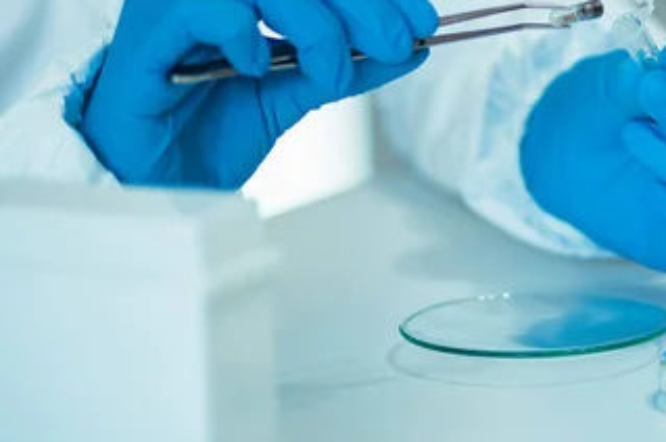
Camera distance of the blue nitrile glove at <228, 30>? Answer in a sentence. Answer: The image puts the blue nitrile glove at <228, 30> at a depth of 82.7 centimetres.
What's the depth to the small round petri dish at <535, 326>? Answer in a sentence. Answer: From the lens, the small round petri dish at <535, 326> is about 89.3 centimetres away.
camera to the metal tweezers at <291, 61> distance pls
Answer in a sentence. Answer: The metal tweezers at <291, 61> have a depth from the camera of 86.5 centimetres.
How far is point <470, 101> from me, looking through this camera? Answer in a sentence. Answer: Along the camera's viewing axis, point <470, 101> is 107.0 centimetres out.
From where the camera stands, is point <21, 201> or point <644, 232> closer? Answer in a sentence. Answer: Of the two, point <21, 201> and point <644, 232>, the one nearest the camera is point <21, 201>.
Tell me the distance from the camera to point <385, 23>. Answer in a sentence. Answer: The camera is separated from point <385, 23> by 85.8 centimetres.
